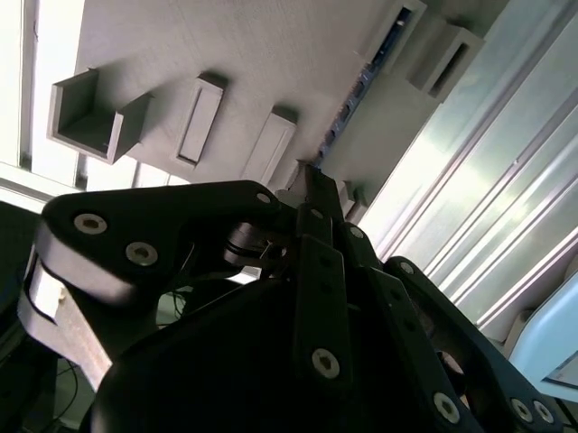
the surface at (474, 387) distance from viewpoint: 0.088 m
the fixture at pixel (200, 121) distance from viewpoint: 0.218 m
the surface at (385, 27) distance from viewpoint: 0.175 m
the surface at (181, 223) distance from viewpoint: 0.087 m
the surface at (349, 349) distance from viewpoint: 0.070 m
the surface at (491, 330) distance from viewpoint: 0.326 m
